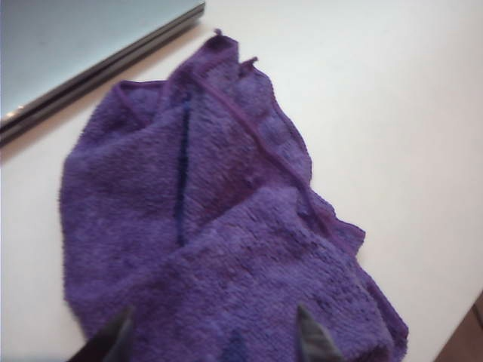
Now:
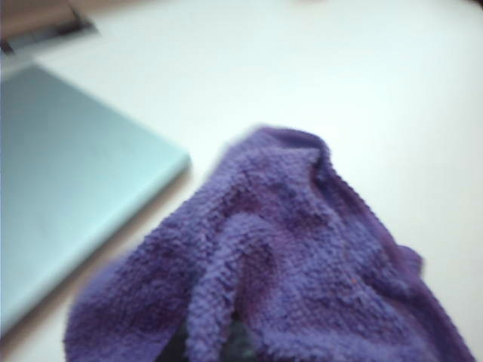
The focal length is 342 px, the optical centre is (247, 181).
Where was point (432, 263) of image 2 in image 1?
[428, 144]
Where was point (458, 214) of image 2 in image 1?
[455, 108]
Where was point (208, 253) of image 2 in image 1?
moved
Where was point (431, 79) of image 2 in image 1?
out of view
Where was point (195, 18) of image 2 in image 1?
out of view
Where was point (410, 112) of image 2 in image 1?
[421, 11]
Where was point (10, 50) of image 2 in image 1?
out of view
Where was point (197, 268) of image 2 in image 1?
moved
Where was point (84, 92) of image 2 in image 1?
out of view
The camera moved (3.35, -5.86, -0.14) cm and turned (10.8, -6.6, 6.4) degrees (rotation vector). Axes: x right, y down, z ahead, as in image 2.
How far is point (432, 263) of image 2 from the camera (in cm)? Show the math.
Same point in image 1: (428, 144)
Lens distortion: small
With the camera's turn undone = (428, 144) rotated by (-10.8, 6.6, -6.4) degrees = (478, 185)
Disparity in y = 185 - 263 = -78 px
Pixels from centre = 185 - 181 = 4 px
Depth = (focal length * move down - pixels from centre * move ahead) / disparity = (342 * (-5.86) - 4 * (-0.14)) / (-78) = (-2004.12 - (-0.56)) / (-78) = -2003.56 / (-78) = 25.7 cm
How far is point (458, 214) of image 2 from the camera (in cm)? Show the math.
Same point in image 1: (455, 108)
Lens distortion: small
With the camera's turn undone = (455, 108) rotated by (-10.8, 6.6, -6.4) degrees = (499, 144)
Disparity in y = 144 - 214 = -70 px
Pixels from centre = 144 - 181 = -37 px
Depth = (focal length * move down - pixels from centre * move ahead) / disparity = (342 * (-5.86) - (-37) * (-0.14)) / (-70) = (-2004.12 - 5.18) / (-70) = -2009.3 / (-70) = 28.7 cm
